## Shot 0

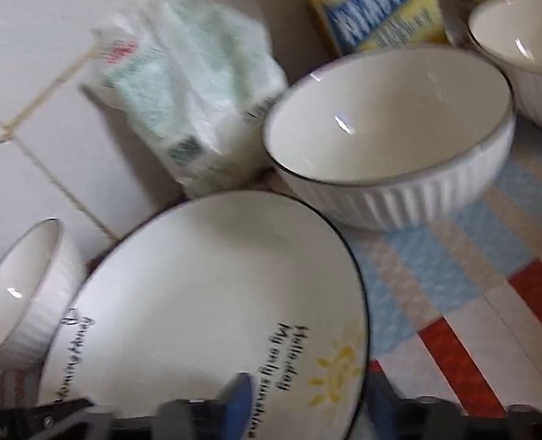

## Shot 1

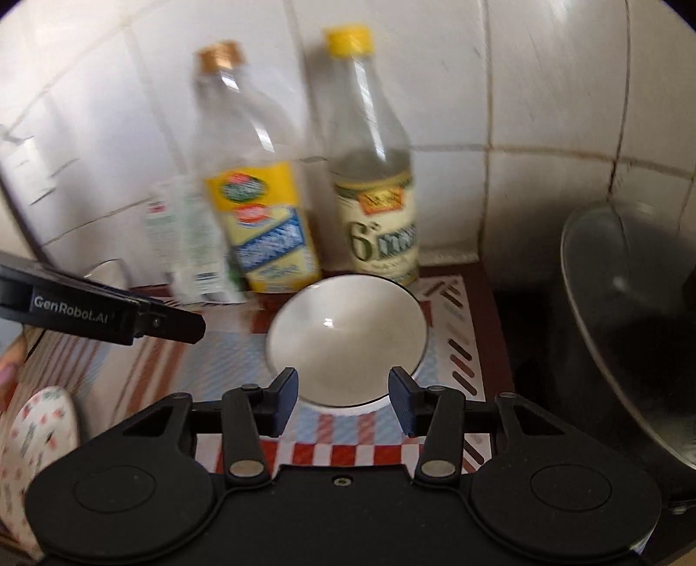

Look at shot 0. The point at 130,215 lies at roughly 13.7 inches from the camera.
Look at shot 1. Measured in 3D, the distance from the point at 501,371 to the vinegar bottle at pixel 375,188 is 7.1 inches.
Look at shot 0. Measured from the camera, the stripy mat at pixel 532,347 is 5.6 inches away.
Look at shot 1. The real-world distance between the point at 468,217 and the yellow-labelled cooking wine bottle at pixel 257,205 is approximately 8.1 inches.
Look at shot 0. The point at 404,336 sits 6.9 inches from the camera.
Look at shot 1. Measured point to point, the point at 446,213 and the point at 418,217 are 1.1 inches apart.
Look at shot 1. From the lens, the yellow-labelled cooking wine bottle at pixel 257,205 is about 9.5 inches away.
